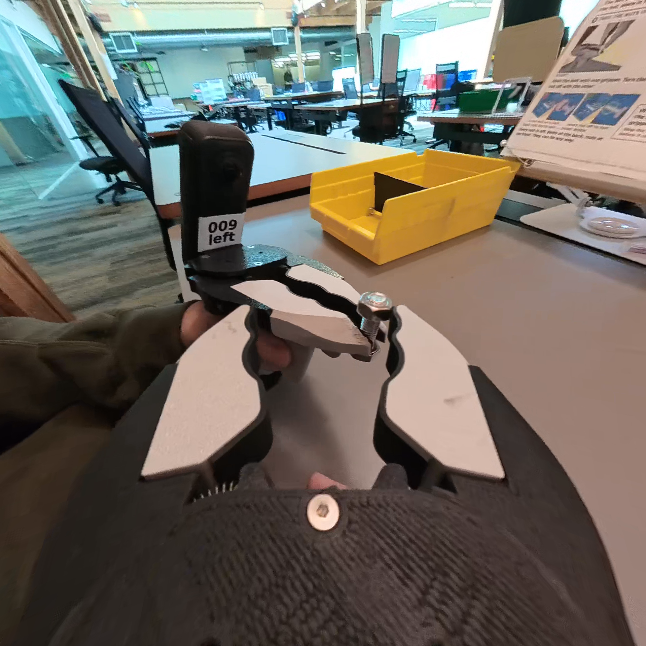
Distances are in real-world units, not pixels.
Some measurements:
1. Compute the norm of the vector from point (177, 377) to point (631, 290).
A straight line from point (177, 377) to point (631, 290) would be 1.6 ft long.
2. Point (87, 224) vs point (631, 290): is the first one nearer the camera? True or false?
false
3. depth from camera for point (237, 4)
The z-distance from the camera to point (237, 4) is 15.9 ft.
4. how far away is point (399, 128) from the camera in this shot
Seen from the camera, point (399, 128) lies at a depth of 12.3 ft.
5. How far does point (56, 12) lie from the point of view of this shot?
The distance from the camera to point (56, 12) comes out to 10.4 ft.
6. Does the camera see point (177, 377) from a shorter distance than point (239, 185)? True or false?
true
